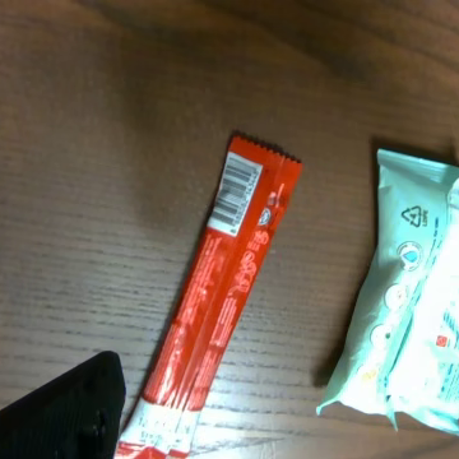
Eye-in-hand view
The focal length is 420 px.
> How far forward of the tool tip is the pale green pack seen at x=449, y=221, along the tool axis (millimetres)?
95 mm in the pointing direction.
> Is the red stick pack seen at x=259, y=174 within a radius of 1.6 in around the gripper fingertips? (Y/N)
N
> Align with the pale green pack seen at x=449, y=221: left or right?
The pale green pack seen at x=449, y=221? right.
